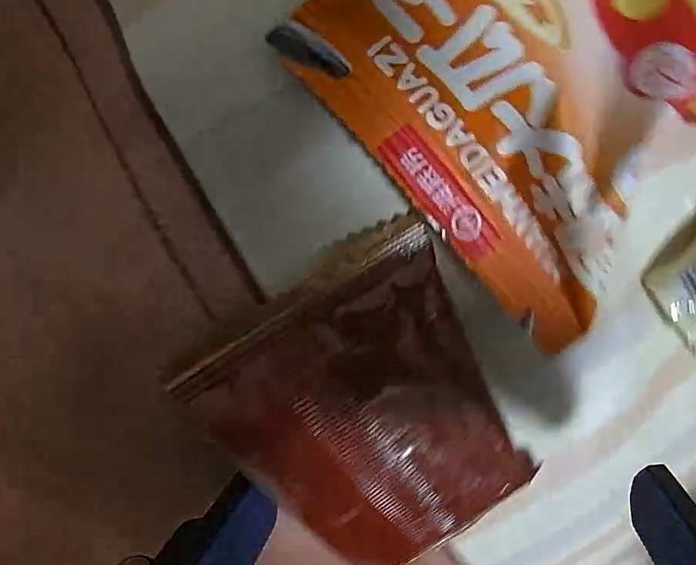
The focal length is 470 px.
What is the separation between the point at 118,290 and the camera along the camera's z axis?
89 millimetres

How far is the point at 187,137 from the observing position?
81 millimetres

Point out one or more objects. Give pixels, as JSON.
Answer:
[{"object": "striped blanket", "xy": [604, 505]}, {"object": "dark red-brown packet", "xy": [366, 421]}, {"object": "orange panda snack bag", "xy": [558, 113]}]

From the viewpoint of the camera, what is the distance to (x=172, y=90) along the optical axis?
78mm

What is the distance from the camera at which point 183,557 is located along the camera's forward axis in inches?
2.91
